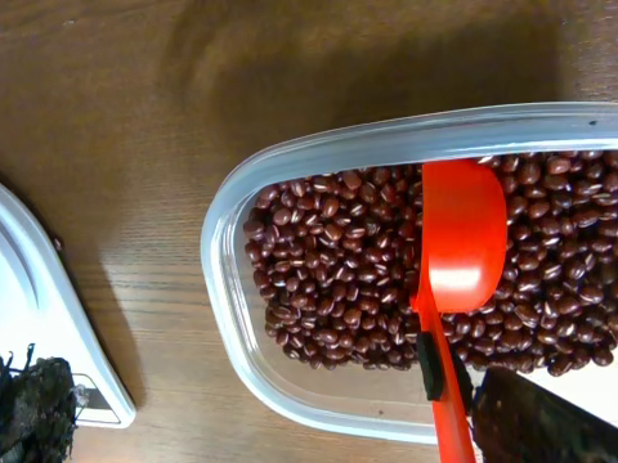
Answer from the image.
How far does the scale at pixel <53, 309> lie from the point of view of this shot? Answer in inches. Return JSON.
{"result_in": 9.9}
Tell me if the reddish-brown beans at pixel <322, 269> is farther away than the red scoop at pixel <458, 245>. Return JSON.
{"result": true}
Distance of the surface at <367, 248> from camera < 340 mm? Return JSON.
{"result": true}
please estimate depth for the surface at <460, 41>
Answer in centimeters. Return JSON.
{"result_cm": 17.0}
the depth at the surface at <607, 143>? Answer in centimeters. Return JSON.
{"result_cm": 10.8}
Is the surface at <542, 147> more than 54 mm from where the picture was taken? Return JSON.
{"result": true}
